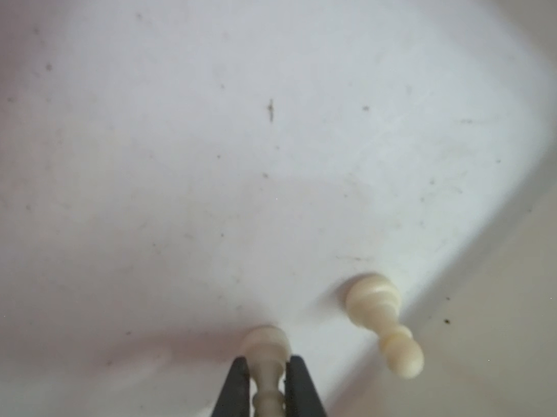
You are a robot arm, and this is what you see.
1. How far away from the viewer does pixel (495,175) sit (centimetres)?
I'd say 9.3 centimetres.
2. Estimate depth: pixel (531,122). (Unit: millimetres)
Pixel (531,122) sits about 87 millimetres away.
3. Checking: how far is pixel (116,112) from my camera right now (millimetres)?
71 millimetres.
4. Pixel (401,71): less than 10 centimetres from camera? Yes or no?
yes
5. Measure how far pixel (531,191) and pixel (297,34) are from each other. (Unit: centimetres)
Approximately 7.6 centimetres.
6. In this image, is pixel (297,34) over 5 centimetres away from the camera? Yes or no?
yes
